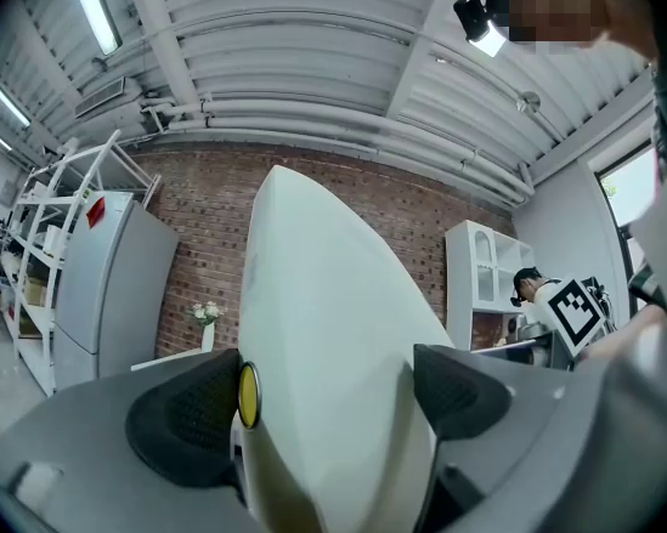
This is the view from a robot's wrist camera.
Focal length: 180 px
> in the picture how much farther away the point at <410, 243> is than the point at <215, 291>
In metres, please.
Around 0.27 m, I think.
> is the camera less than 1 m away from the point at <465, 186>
no
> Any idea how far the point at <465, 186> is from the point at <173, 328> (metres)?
Somewhere around 3.00 m.
